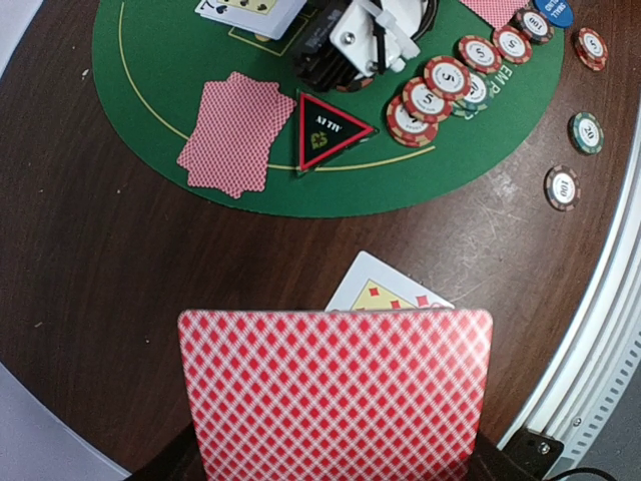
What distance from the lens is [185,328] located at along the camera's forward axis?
6.2 cm

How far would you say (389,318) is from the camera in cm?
6.1

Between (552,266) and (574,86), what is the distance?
17.4 cm

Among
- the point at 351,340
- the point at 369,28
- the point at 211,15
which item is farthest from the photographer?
the point at 211,15

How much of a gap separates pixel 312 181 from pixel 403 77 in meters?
0.111

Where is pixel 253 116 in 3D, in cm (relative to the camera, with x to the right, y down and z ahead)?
(-5.8, -10.4, 24.3)

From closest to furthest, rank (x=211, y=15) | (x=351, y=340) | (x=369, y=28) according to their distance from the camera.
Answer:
(x=351, y=340) < (x=369, y=28) < (x=211, y=15)

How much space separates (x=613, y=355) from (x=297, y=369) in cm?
35.6

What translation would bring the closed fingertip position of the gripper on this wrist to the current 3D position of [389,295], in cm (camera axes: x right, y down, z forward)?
(4.4, -2.0, 15.8)

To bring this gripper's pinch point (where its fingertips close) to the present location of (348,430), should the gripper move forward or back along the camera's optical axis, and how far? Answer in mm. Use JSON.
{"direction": "back", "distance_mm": 31}

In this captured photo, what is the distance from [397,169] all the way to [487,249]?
95 mm

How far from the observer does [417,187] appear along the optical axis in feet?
0.800

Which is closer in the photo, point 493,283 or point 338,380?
point 338,380

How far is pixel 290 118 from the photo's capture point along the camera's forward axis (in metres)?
0.242

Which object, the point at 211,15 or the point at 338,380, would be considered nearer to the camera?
the point at 338,380

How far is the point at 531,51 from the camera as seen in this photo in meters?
0.230

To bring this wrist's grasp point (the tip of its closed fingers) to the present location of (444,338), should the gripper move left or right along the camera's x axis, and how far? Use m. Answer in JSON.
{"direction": "right", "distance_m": 0.021}

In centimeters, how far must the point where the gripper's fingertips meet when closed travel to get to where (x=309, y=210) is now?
17.5

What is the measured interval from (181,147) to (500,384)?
0.335 meters

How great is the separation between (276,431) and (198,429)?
0.018 m

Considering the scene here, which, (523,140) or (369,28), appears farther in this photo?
(523,140)

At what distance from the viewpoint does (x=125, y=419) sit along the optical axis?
0.866ft

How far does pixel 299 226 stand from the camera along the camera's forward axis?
0.249 meters

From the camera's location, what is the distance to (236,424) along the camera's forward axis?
0.063 meters

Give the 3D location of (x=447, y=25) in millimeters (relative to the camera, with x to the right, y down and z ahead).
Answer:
(102, -194, 234)

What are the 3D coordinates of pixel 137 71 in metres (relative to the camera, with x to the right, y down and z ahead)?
(-0.174, -0.163, 0.243)

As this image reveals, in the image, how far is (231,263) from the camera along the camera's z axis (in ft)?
0.828
